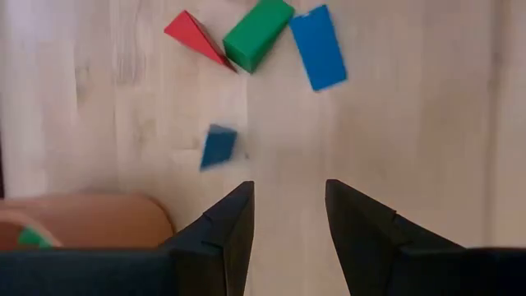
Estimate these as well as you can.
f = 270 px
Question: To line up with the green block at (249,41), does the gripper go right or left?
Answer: left

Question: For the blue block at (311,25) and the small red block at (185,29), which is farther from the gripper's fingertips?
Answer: the small red block

